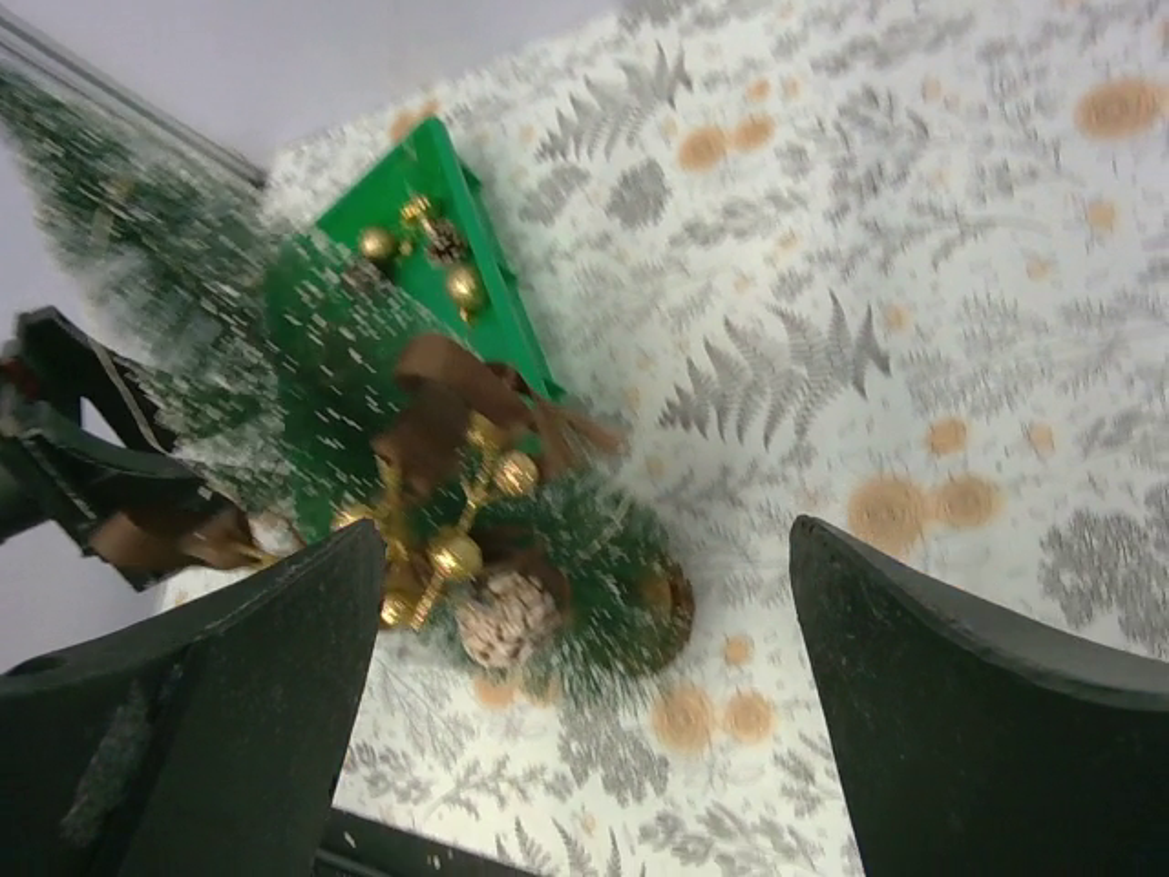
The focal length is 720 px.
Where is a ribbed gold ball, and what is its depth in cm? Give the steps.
Pixel: (464, 287)
Edge pixels: (455, 266), (474, 312)
Size in the image = √((474 − 455)² + (312 − 266)²) = 50 px
Real size ≈ 4.1 cm
Depth = focal length × real size ÷ size in the image = 720 × 4.1 ÷ 50 = 59.0 cm
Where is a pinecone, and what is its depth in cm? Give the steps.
Pixel: (508, 620)
Edge pixels: (469, 655), (543, 587)
Size in the image = √((543 − 469)² + (655 − 587)²) = 100 px
Real size ≈ 3.5 cm
Depth = focal length × real size ÷ size in the image = 720 × 3.5 ÷ 100 = 25.2 cm
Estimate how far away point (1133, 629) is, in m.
0.336
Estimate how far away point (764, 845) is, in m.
0.393
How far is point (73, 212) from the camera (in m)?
0.204
